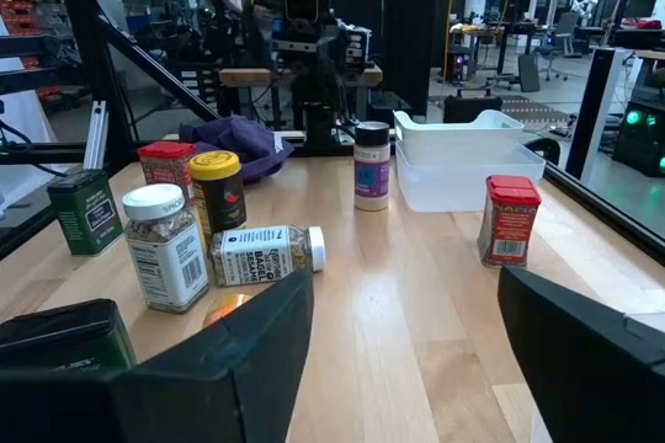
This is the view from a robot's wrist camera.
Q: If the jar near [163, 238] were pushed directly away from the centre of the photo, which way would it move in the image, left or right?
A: left
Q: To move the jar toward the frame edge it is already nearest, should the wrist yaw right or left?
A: right
